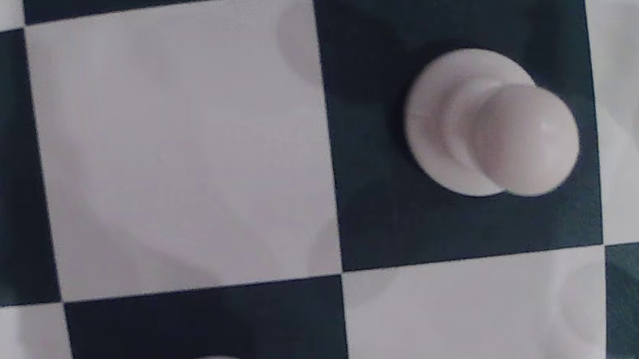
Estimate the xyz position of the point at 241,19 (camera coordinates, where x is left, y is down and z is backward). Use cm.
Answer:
(1.0, -2.0, -11.9)

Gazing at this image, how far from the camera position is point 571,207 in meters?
0.12

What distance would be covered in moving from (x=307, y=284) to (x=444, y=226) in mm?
19

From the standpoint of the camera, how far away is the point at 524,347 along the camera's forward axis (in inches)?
5.01

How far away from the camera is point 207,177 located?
12.1 centimetres

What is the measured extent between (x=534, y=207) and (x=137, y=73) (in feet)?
0.18

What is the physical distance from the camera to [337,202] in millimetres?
123

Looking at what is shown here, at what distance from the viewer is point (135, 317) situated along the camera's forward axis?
12.3 cm

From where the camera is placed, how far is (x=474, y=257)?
12.5 cm

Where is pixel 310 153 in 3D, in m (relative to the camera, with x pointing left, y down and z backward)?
(0.001, -0.003, -0.122)

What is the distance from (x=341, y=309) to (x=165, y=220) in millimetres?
26

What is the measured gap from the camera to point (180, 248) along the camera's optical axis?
122 millimetres

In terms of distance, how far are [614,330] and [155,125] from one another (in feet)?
0.23

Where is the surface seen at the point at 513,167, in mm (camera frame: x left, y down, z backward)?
(-20, -1, -96)

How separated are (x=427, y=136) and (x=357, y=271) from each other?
0.81 inches

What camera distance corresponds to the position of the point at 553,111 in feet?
0.31

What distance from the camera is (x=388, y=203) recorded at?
0.12 m

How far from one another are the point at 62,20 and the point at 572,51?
0.07 metres
